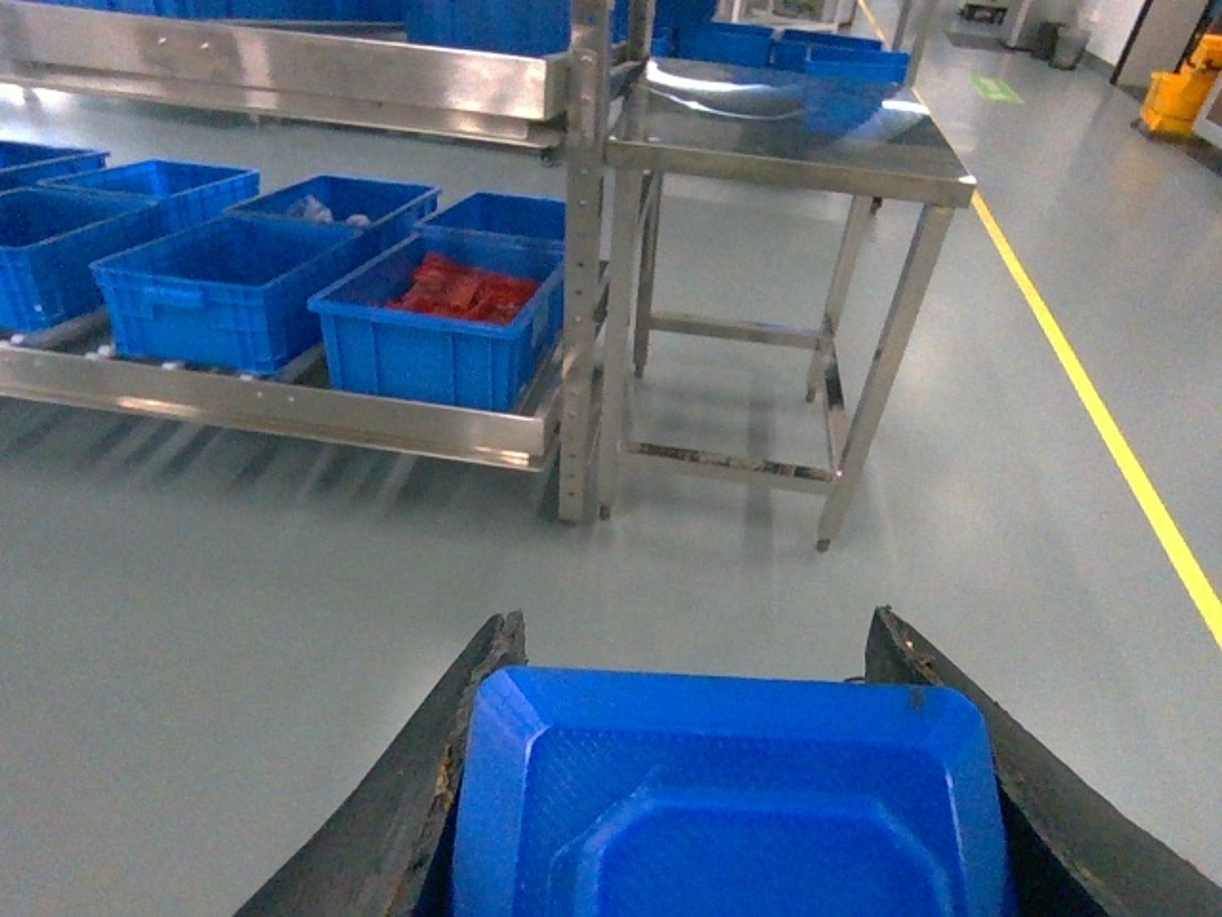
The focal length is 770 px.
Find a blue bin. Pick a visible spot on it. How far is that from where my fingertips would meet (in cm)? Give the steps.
Where the fingertips would meet: pixel (692, 651), depth ≈ 10.0 cm
Blue bin: pixel (734, 812), depth ≈ 6.2 cm
Ahead = object depth - fingertip depth = 6.2 - 10.0 = -3.8 cm
Right of the fingertips ≈ 0.0 cm
Down from the fingertips ≈ 0.4 cm
Total distance = sqrt(ahead^2 + right^2 + down^2) = sqrt((-3.8)^2 + 0.0^2 + 0.4^2) = 3.8 cm
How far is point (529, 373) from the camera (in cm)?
138.2
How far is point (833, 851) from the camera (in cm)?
6.2
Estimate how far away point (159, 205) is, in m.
1.703
